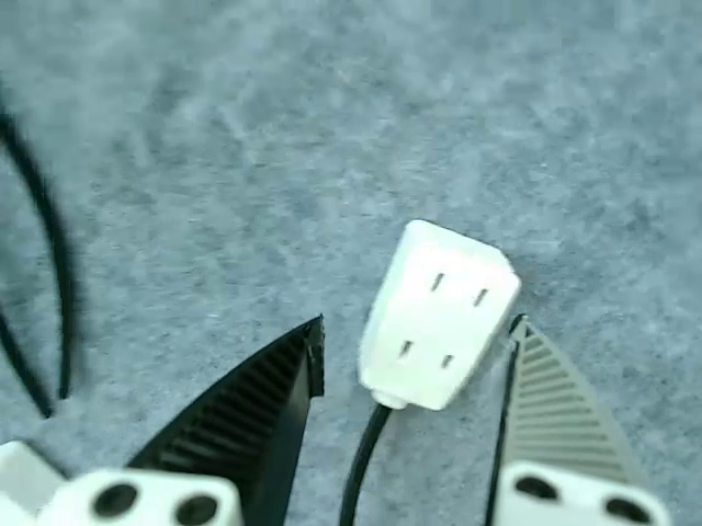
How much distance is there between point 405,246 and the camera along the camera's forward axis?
13.4cm

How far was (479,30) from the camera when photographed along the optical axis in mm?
114

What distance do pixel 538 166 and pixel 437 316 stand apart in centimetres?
4.7

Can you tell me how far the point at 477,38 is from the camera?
0.12 meters

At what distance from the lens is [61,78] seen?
122 mm

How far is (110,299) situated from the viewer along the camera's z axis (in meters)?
0.15

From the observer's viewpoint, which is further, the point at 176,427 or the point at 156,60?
the point at 156,60

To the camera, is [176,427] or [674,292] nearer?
[176,427]

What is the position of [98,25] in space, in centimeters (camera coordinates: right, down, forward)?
(-5.9, -5.6, 11.6)

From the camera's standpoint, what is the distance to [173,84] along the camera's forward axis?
12.2 centimetres

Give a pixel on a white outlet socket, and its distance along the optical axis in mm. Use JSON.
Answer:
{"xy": [439, 312], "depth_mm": 129}

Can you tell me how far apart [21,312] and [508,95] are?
0.15m

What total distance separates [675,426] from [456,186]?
0.388 ft

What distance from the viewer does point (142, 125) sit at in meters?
0.13

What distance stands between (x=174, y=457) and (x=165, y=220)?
7.6cm

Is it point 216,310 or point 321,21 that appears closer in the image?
point 321,21

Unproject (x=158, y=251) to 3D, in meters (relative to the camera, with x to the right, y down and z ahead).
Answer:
(-0.056, -0.004, 0.144)

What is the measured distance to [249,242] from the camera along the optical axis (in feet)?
0.47
